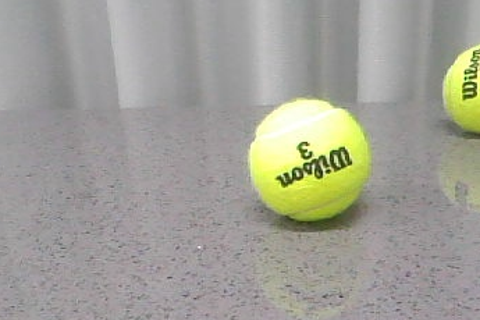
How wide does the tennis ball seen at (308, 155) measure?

2.5 inches

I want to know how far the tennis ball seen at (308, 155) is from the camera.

13.8 inches

